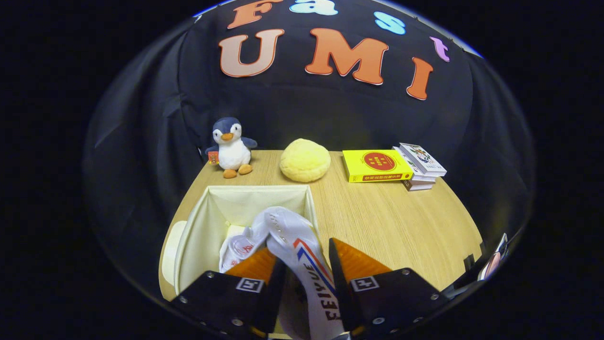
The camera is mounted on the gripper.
Based on this photo, what's the distance between the yellow cushion at (x=305, y=159) and pixel (x=404, y=88)? Roughly is fine.
667 mm
Estimate the camera's range to the plush penguin at (x=230, y=147). Roughly is fine.
478 mm
I need the depth offset of the yellow cushion at (x=305, y=159) relative to the cream storage box at (x=196, y=222), please. Roughly is fine.
257 mm
Which is nearer to the camera, would you say: the table at (x=388, y=222) or pixel (x=207, y=248)?
pixel (x=207, y=248)
Which sits closer to the camera, pixel (x=327, y=95) or pixel (x=214, y=132), in this frame?
pixel (x=214, y=132)
I want to know how far pixel (x=193, y=252) is from the camera. Roughly is fine.
169 mm
